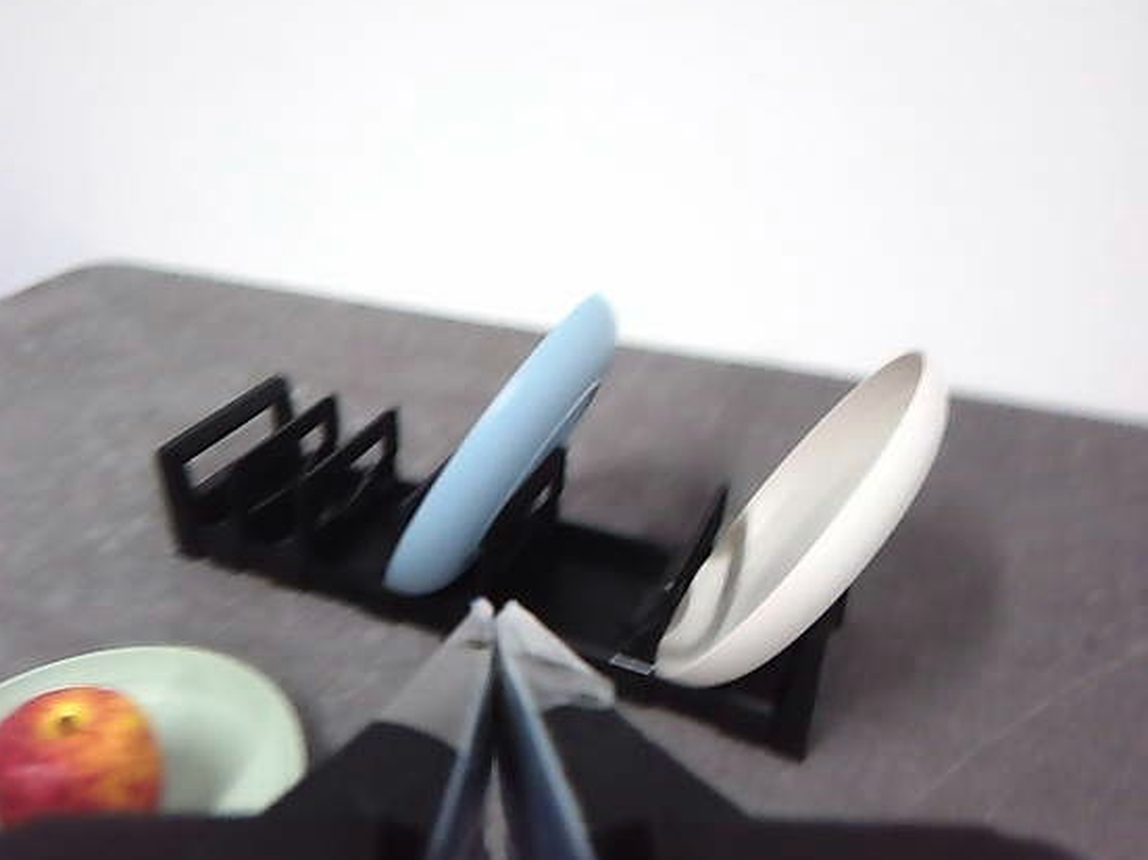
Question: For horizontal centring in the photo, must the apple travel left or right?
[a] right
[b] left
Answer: a

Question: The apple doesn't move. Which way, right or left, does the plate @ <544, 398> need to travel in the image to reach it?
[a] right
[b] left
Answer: b

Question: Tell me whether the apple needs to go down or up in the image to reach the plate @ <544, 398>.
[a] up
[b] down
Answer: a

